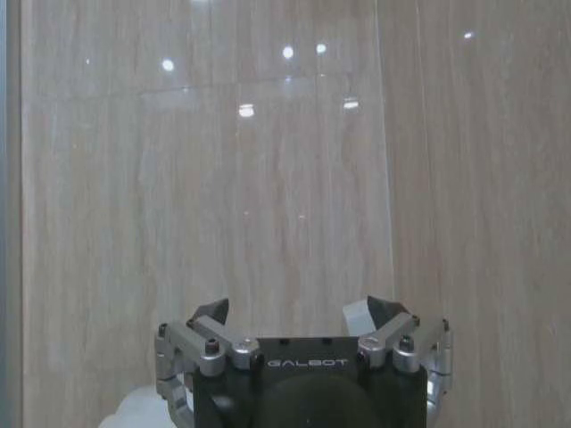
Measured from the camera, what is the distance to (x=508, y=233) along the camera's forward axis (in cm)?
35.7

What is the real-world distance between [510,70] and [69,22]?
3.639 feet

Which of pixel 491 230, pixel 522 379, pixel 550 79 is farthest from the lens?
pixel 491 230

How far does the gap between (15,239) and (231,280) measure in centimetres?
61.6

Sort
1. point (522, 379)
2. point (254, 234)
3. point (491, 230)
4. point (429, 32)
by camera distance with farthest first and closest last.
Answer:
point (254, 234)
point (429, 32)
point (491, 230)
point (522, 379)

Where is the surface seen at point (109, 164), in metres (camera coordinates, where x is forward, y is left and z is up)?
(0.828, 0.527, 0.111)

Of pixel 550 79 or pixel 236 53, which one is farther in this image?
pixel 236 53

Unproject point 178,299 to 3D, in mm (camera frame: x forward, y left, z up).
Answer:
(779, 303, -173)

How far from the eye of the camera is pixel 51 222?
81.9 cm

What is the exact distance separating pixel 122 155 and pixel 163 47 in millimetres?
267

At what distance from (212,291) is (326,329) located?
31.9 cm

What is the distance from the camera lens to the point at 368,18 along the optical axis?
2.739ft

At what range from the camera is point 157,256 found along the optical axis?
0.793 meters

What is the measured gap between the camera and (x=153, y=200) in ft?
2.656

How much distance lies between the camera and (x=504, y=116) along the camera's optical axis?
1.177 ft

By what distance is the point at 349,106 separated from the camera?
825 mm

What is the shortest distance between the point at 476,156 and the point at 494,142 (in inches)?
1.50

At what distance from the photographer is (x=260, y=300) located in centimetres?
77.3

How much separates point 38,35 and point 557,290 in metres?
1.270

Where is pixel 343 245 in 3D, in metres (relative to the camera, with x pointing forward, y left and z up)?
(0.780, -0.149, -0.062)

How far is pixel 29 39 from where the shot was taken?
2.810ft

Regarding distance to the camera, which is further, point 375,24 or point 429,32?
point 375,24

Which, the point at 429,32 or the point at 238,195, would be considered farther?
the point at 238,195
